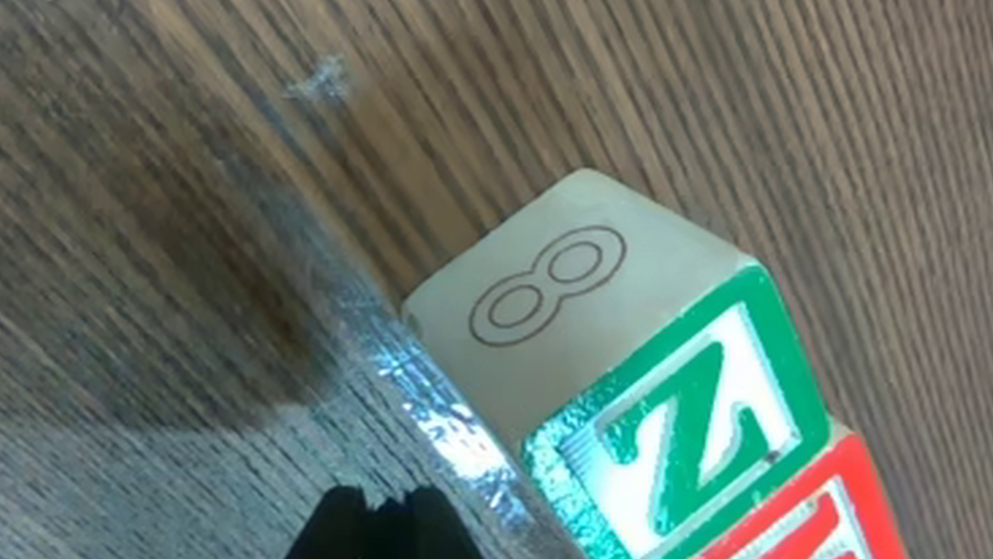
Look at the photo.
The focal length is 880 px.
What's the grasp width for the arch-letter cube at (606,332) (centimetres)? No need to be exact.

About 3 cm.

